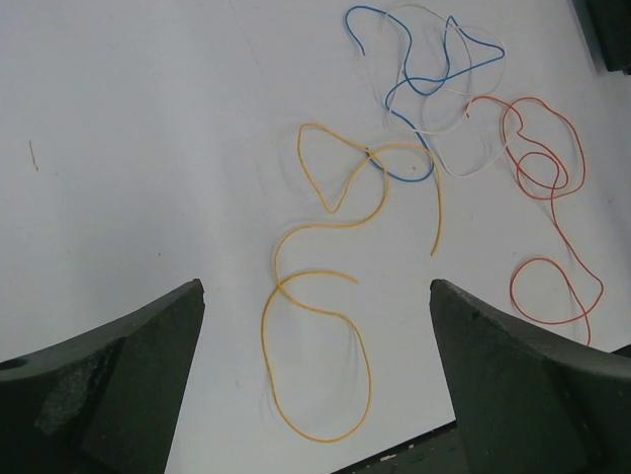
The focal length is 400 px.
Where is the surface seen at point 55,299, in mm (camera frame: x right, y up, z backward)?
(-197, -47, -297)

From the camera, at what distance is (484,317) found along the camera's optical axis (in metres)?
0.102

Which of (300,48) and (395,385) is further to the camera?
(300,48)

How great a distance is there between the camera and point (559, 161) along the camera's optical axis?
18.11 inches

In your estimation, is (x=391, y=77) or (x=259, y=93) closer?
(x=259, y=93)

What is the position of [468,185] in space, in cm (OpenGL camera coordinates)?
(16.4, 5.4, -41.9)

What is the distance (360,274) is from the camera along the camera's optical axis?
0.369 metres

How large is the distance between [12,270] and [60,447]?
0.945 ft

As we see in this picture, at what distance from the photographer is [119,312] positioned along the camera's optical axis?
30.8 centimetres

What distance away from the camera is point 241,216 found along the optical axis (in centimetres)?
34.7

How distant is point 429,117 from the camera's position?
42.0 centimetres

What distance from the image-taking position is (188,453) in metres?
0.305

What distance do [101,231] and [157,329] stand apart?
0.244 metres

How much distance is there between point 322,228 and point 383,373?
0.144 meters

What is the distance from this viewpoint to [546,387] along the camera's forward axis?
2.85 inches

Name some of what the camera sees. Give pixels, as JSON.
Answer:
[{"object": "white cable", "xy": [463, 173]}, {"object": "looped orange-red cable", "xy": [513, 288]}, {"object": "blue cable", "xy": [428, 90]}, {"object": "curly yellow cable", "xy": [337, 225]}]

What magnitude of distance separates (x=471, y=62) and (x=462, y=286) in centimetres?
25.6
